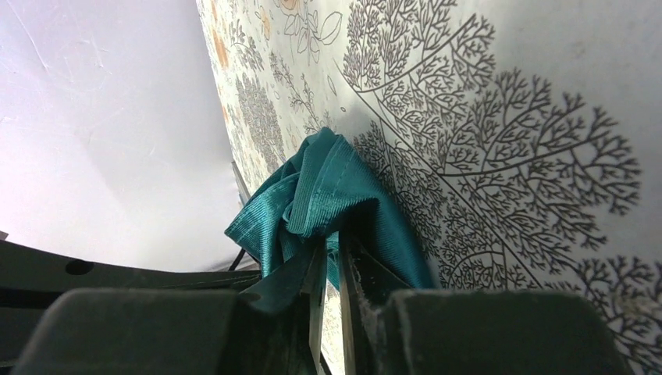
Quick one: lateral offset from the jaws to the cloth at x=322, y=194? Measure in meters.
left 0.003 m
